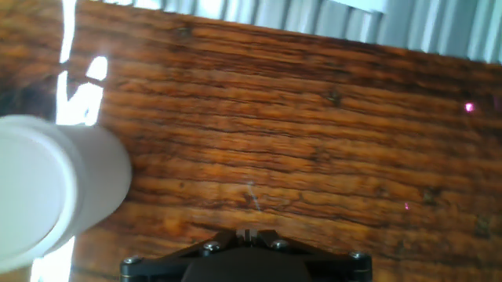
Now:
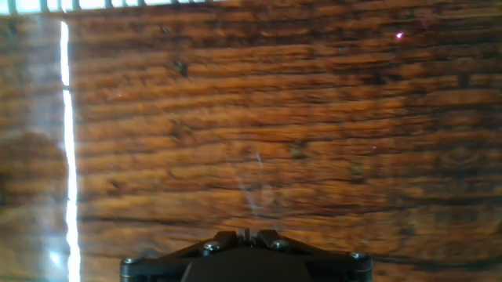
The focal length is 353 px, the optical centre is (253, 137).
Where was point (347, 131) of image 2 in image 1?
[481, 189]
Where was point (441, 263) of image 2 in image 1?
out of view
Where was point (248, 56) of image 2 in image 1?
[401, 101]
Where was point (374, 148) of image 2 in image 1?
out of view
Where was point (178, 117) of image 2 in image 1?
[322, 144]
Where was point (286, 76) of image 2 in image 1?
[434, 126]
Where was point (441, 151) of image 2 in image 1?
out of view
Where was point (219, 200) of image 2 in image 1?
[344, 232]
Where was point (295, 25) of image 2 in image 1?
[451, 81]
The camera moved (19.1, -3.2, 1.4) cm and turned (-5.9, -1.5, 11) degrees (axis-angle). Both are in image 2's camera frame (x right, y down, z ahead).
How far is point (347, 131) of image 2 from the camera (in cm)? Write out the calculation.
Same point in image 1: (481, 189)
Lens distortion: small
Corrected for the turn = (481, 189) rotated by (5.9, 1.5, -11) degrees = (496, 107)
Parallax in x = 496 - 347 = 149 px
Pixels from centre = 496 - 253 = 243 px
Depth = (focal length · move right - pixels from centre · move ahead) / parallax = (353 · 19.1 - 243 · 1.4) / 149 = (6742.3 - 340.2) / 149 = 6402.1 / 149 = 43.0 cm
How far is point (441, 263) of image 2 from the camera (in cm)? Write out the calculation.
Same point in image 1: out of view, so can't triangulate
Estimated depth ≈ 45.0 cm
